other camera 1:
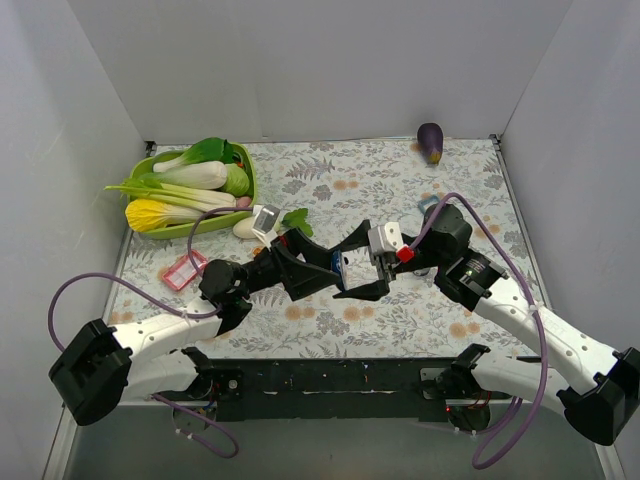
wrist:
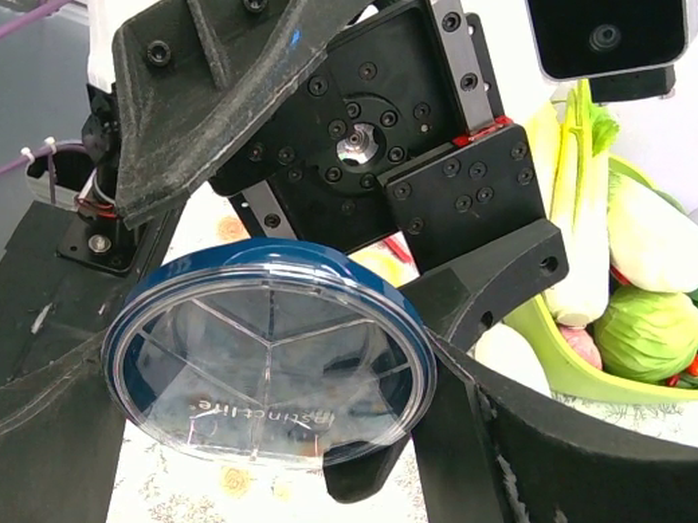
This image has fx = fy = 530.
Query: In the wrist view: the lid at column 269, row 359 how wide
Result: About 68mm.
